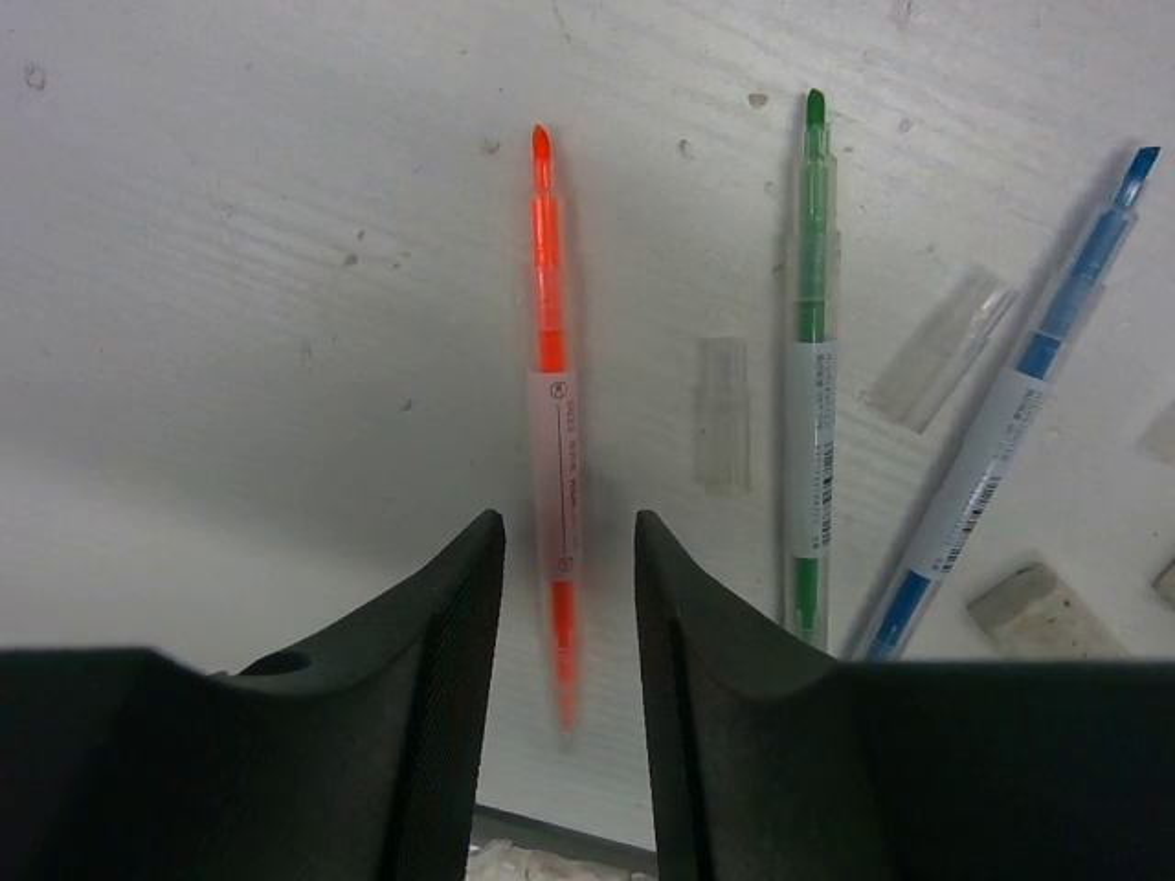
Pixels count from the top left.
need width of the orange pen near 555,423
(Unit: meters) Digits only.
0.01
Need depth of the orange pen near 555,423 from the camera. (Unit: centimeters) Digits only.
15
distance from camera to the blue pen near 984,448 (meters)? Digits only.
0.15
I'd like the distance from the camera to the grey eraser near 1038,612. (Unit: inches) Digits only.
6
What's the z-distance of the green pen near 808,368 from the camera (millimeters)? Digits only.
144
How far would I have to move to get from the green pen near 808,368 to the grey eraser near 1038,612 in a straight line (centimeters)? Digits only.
8
